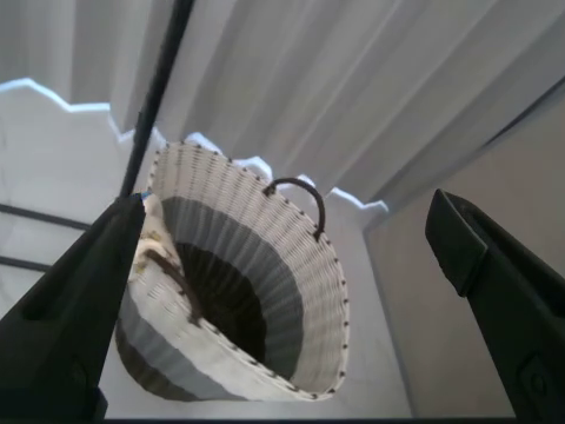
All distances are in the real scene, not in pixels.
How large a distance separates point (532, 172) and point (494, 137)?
255 mm

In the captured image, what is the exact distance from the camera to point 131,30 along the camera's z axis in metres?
1.063

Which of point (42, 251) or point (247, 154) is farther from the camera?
point (247, 154)

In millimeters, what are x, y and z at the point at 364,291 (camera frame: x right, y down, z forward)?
(289, 287, 1409)

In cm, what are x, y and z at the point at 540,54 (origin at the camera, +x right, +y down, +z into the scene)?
(75.4, -46.1, 117.0)

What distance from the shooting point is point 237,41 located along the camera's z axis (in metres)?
1.101

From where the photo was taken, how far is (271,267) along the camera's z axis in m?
0.892

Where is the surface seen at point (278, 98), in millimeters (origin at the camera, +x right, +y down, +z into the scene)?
(-18, -374, 1265)

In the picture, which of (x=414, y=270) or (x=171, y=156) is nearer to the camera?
(x=171, y=156)

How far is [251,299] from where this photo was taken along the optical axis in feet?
3.144

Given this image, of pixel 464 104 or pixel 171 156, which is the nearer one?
pixel 171 156

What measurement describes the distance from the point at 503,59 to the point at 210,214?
98.7 cm

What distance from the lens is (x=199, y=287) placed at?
3.255 ft

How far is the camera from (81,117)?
1.228 m

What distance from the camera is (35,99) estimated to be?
3.857 feet

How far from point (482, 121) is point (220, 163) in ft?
3.279

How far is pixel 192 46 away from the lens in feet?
3.606

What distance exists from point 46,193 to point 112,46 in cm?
48.0

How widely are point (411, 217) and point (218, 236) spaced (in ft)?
2.620

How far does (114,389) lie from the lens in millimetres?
834

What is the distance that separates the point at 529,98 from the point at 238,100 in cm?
93.4

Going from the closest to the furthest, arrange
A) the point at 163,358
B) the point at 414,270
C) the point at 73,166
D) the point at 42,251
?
1. the point at 163,358
2. the point at 42,251
3. the point at 73,166
4. the point at 414,270

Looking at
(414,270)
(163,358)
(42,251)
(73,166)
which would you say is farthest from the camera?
(414,270)
